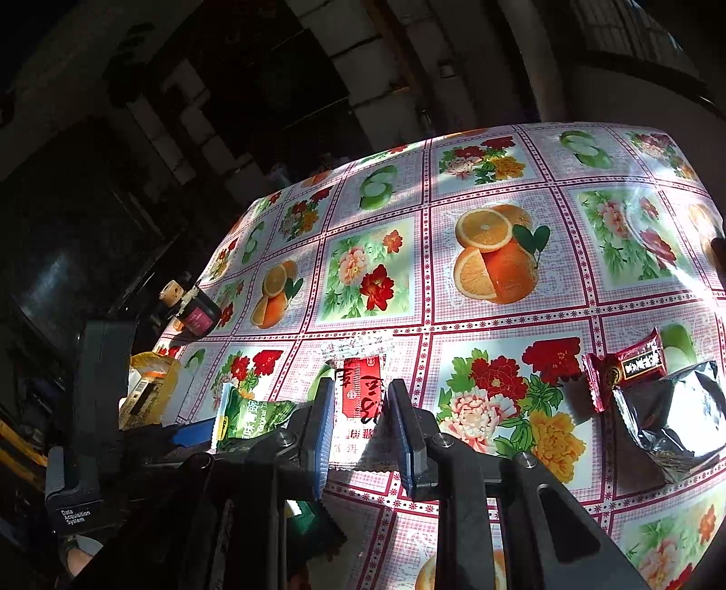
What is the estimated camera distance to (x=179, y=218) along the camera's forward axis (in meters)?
2.775

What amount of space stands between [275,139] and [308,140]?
1.019ft

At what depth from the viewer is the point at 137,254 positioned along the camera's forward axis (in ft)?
8.071

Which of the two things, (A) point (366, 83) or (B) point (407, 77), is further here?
(A) point (366, 83)

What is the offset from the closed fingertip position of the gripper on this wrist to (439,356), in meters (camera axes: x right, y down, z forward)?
(0.054, -0.007, 0.054)

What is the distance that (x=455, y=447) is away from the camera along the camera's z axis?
2.86 inches

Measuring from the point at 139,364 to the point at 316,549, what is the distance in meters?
0.407

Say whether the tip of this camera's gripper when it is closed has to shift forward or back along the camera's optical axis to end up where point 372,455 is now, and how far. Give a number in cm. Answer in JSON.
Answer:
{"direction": "back", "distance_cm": 2.9}

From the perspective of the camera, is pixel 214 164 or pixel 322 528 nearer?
pixel 322 528

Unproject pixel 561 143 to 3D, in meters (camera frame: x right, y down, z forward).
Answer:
(0.215, -0.181, 0.195)

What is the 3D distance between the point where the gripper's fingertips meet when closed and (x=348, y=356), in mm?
17

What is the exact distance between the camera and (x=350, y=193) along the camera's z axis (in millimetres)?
330

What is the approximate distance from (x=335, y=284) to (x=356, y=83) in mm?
2121

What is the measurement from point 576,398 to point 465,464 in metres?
0.112

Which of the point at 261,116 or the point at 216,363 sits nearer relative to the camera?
the point at 216,363

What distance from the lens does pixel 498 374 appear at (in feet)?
0.508

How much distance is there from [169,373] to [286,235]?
244 millimetres

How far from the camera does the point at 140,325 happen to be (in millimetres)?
1343

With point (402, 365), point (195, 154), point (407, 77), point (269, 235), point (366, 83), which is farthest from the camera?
point (195, 154)

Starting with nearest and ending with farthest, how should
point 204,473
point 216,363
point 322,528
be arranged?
point 204,473 → point 322,528 → point 216,363

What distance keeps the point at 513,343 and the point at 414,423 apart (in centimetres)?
11.2

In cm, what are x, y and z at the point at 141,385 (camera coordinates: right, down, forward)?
(-29.1, 9.6, 28.2)

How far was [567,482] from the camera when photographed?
0.094m

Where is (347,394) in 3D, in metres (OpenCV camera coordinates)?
(-0.005, 0.035, 0.118)

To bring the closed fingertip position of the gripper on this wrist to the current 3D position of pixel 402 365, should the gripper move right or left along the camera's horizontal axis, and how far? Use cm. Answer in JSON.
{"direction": "right", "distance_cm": 3.0}

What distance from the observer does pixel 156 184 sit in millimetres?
2414

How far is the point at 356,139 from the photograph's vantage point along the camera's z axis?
1.981 metres
